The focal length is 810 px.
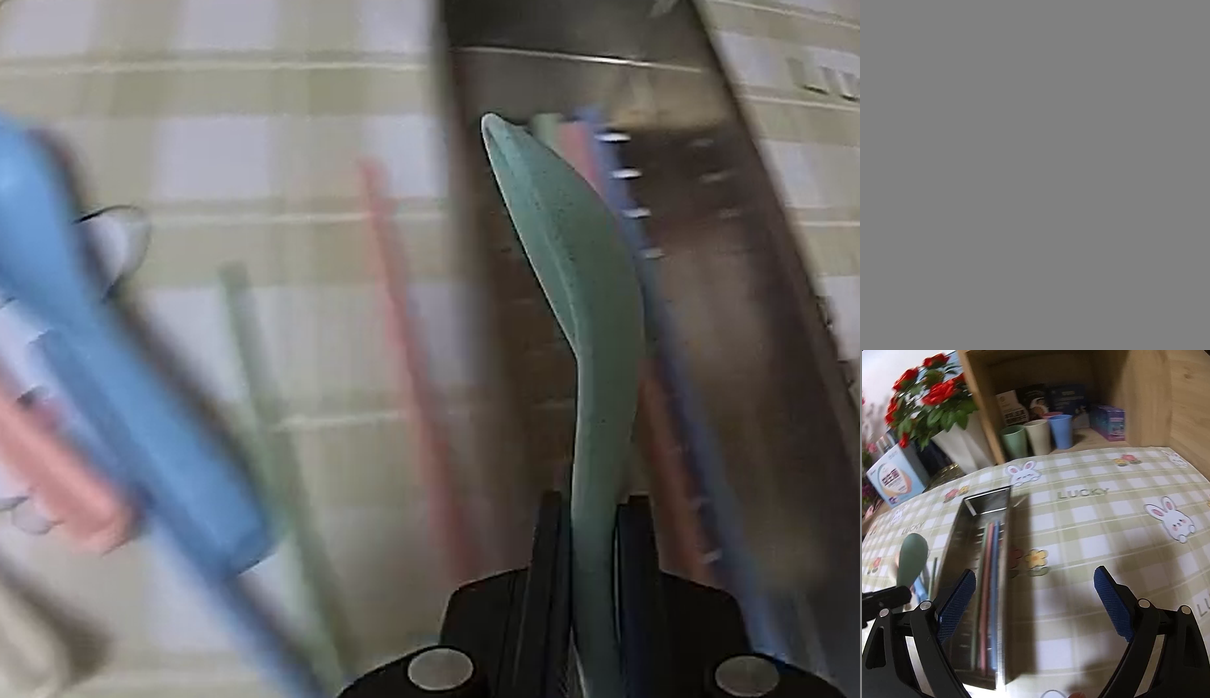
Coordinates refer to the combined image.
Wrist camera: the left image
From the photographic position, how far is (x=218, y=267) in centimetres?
21.9

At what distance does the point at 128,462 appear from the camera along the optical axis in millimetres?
178

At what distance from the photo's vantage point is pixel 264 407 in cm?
20.4

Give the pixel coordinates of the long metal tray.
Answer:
(781, 382)

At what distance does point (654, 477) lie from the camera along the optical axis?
211 millimetres

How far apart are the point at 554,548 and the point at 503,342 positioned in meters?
0.121

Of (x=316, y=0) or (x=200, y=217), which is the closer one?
(x=200, y=217)

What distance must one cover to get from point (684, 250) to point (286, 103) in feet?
0.447

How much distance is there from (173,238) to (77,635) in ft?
0.360

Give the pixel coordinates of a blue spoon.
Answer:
(72,302)

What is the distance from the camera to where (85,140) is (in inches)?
9.02

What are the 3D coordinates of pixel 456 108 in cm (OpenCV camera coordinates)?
(0.7, -7.6, 24.9)

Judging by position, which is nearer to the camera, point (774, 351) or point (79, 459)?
point (79, 459)

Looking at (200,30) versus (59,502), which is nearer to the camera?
(59,502)

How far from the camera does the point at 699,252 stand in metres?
0.249

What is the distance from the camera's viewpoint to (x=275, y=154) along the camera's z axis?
239 mm

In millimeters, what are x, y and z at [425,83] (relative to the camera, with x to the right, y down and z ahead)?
(-3, -88, 261)

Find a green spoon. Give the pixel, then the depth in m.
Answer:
(577, 302), 0.131 m

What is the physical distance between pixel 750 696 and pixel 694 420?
0.514ft

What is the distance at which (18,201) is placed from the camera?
0.658ft
